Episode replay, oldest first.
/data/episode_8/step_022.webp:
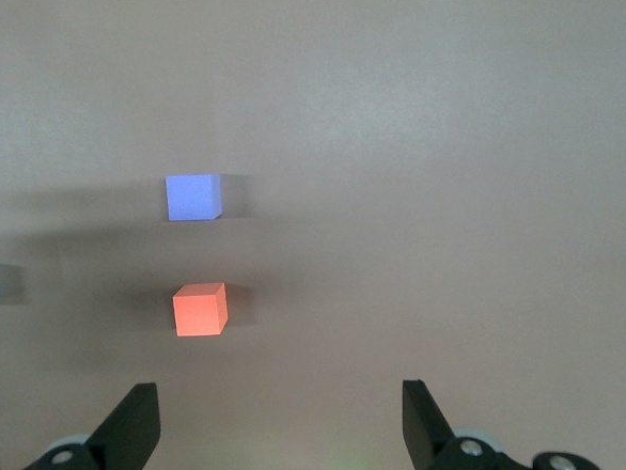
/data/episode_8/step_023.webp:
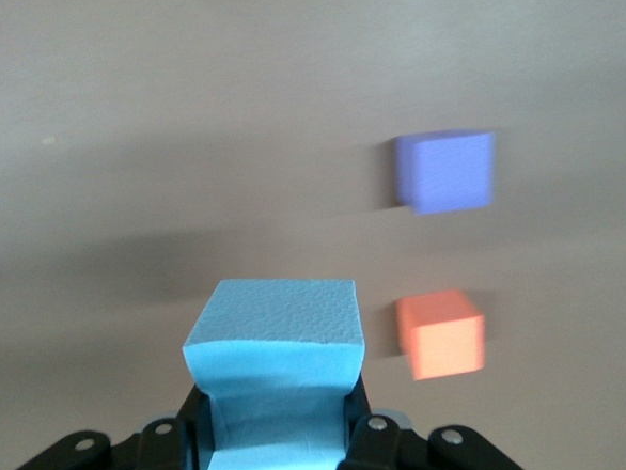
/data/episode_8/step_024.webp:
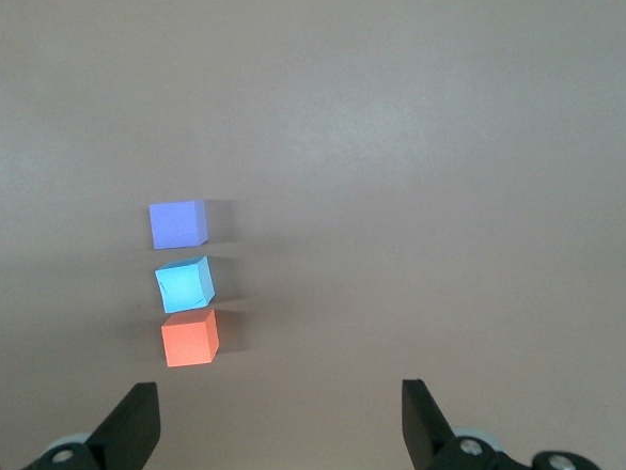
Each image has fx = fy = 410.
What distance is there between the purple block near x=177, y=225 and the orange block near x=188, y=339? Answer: About 0.159 metres, straight-line.
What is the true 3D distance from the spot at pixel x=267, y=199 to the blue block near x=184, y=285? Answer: roughly 0.169 metres
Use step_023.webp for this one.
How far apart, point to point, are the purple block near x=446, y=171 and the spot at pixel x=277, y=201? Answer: Approximately 0.155 metres.
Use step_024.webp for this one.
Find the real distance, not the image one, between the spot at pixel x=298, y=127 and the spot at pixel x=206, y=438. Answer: Looks like 0.505 metres.
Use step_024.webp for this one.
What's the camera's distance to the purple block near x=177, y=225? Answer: Somewhere near 0.547 metres.
